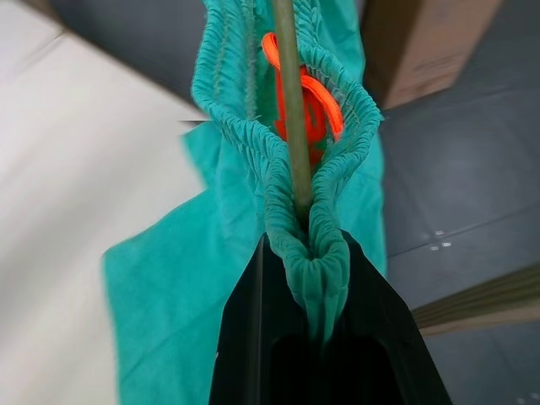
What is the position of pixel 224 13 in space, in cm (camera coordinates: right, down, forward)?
(-1.7, -7.6, 13.3)

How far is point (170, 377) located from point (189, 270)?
3.06 inches

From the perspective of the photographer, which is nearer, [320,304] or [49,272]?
[320,304]

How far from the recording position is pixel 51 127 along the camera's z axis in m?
0.340

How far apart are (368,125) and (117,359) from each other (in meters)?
0.244

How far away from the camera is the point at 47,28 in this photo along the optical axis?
41.4 cm

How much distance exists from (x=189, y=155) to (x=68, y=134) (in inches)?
5.21

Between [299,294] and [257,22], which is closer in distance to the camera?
[299,294]

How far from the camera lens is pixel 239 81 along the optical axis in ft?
0.430

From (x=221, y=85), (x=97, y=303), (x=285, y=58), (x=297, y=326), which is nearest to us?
(x=297, y=326)

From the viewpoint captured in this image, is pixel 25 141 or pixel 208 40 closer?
pixel 208 40

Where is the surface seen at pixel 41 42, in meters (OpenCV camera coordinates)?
(-0.273, -0.195, 0.401)

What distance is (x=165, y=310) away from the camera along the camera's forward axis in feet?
0.840

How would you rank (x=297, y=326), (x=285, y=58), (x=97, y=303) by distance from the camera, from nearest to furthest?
(x=297, y=326), (x=285, y=58), (x=97, y=303)

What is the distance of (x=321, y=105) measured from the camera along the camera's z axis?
0.111m

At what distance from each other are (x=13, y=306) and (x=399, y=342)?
0.307 metres

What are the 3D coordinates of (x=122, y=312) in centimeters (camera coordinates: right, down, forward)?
(-11.1, 8.5, 25.7)

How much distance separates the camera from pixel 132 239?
0.920 ft

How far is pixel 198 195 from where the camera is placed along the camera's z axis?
293 millimetres

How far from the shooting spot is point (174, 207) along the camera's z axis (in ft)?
0.955

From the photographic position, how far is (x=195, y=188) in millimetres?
298

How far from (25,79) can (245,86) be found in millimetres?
363

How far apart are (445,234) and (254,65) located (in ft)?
3.896
